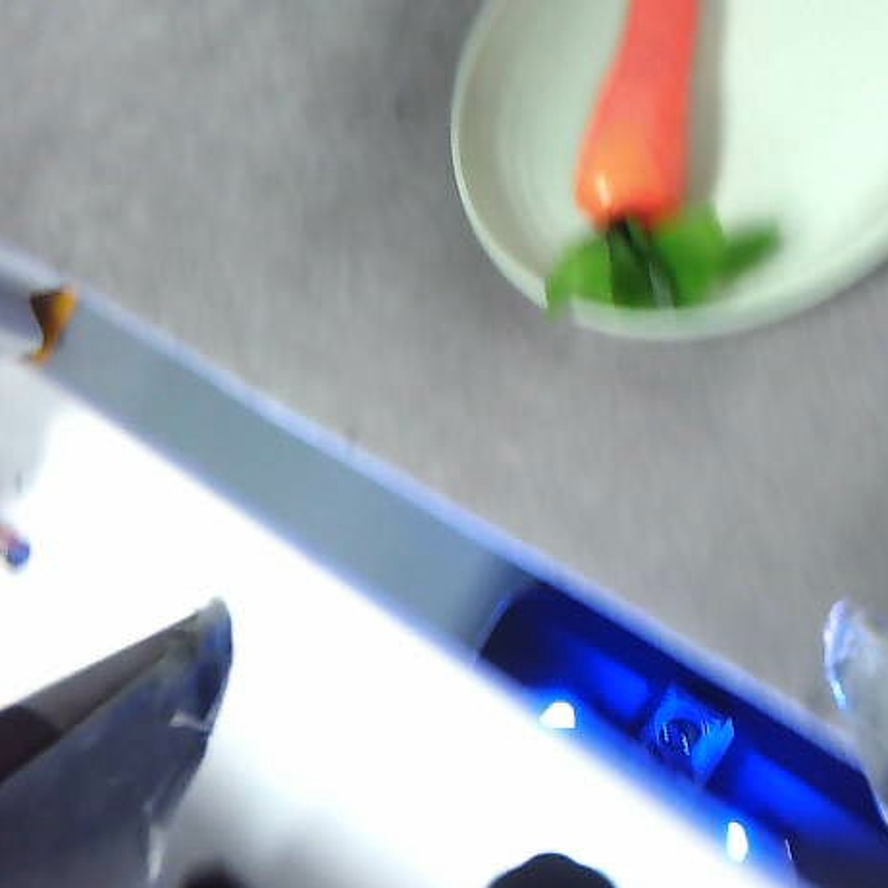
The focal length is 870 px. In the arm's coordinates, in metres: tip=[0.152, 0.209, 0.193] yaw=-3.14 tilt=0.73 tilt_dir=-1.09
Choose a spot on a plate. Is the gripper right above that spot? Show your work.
Plate: pixel (840, 114)
Spot straight below the gripper: (734, 665)
Error right in the picture ≈ 0.049 m
Error up in the picture ≈ 0.195 m
Picture right, in the arm's axes = (cos(yaw), sin(yaw)) = (cos(-3.14), sin(-3.14)) = (-1.000, -0.002)
Picture up, in the arm's axes = (-sin(yaw), cos(yaw)) = (0.002, -1.000)
Move = error right · picture right + error up · picture up = 0.049 · (-1.000, -0.002) + 0.195 · (0.002, -1.000) = (-0.049, -0.195) m
New position = tip + move = (0.152, 0.209) + (-0.049, -0.195) = (0.103, 0.014) m
Distance to move = √((-0.049)² + (-0.195)²) = 0.201 m
Lined up (within 0.02 m)? 0.201 ≥ 0.02, so no
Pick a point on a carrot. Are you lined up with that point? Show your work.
Carrot: pixel (634, 145)
Spot straight below the gripper: (734, 665)
Error right in the picture ≈ -0.018 m
Error up in the picture ≈ 0.175 m
Picture right, in the arm's axes = (cos(yaw), sin(yaw)) = (cos(-3.14), sin(-3.14)) = (-1.000, -0.002)
Picture up, in the arm's axes = (-sin(yaw), cos(yaw)) = (0.002, -1.000)
Move = error right · picture right + error up · picture up = -0.018 · (-1.000, -0.002) + 0.175 · (0.002, -1.000) = (0.018, -0.175) m
New position = tip + move = (0.152, 0.209) + (0.018, -0.175) = (0.170, 0.034) m
Distance to move = √(0.018² + (-0.175)²) = 0.176 m
Lined up (within 0.02 m)? 0.176 ≥ 0.02, so no
